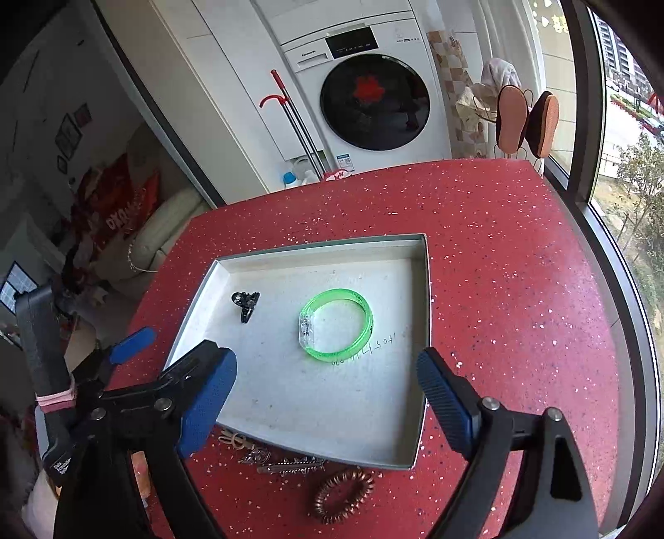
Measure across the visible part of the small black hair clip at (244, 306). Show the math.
Real size ≈ 3.8 cm
Edges: (244, 323), (245, 292)
Size in pixels = √((245 - 244)² + (323 - 292)²) = 31 px
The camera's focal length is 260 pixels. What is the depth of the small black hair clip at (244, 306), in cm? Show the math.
Depth = focal length × real size / size in pixels = 260 × 3.8 / 31 = 31.9 cm
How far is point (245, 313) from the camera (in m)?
0.305
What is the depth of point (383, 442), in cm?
17.1
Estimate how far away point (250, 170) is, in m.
1.027
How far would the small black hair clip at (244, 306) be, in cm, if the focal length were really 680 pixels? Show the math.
Depth = focal length × real size / size in pixels = 680 × 3.8 / 31 = 83.4 cm
